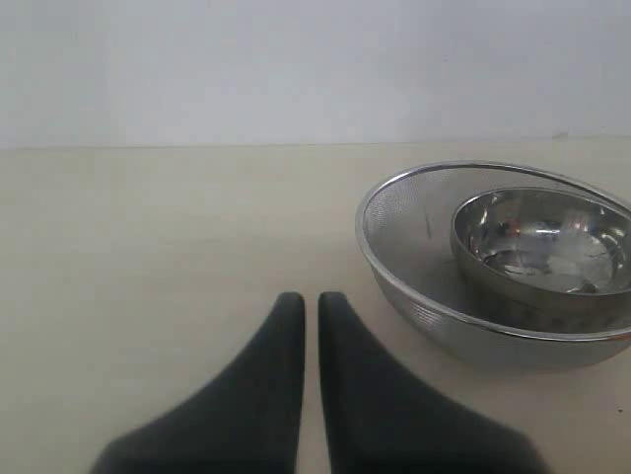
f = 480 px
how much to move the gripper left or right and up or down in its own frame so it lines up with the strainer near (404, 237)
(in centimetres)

right 7.3 centimeters, then down 8.4 centimeters

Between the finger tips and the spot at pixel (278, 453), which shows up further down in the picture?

the spot at pixel (278, 453)

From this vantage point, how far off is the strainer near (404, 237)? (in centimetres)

roughly 39.5 centimeters

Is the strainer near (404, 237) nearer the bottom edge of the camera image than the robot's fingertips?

no

